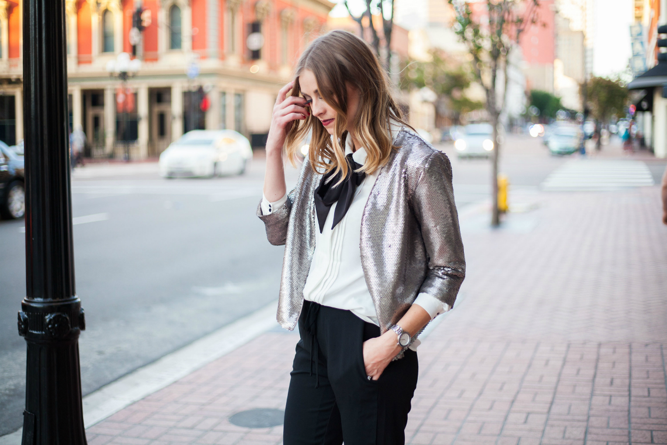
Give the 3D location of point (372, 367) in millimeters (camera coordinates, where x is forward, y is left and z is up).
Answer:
(1956, -112, -411)

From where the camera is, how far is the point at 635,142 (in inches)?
1982

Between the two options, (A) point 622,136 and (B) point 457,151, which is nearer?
(B) point 457,151

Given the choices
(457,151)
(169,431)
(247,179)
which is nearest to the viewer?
(169,431)

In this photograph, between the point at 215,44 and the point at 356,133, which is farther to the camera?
the point at 215,44

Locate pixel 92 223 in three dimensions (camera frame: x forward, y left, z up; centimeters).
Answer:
(1258, 440, -3)

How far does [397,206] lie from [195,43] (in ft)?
130

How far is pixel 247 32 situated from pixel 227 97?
4820 mm

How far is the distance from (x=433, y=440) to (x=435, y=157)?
2.27 meters

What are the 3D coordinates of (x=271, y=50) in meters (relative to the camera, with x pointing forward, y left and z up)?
(46.62, 4.18, 11.62)

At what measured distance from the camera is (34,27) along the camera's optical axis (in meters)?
2.57

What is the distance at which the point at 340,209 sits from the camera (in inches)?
80.0

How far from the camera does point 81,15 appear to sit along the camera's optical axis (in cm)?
3862

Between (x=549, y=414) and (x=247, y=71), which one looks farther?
(x=247, y=71)

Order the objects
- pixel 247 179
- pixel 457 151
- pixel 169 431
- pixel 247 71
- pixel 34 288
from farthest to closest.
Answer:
pixel 247 71 > pixel 457 151 > pixel 247 179 > pixel 169 431 > pixel 34 288

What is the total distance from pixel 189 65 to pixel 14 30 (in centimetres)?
3335

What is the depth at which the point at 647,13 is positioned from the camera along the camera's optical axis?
135 ft

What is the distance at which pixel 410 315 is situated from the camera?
1.94 metres

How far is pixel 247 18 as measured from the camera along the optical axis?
43438mm

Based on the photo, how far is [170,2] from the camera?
38.9 meters

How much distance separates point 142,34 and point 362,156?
39910 millimetres

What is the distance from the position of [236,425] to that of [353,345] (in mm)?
2271

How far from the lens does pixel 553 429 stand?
12.6ft
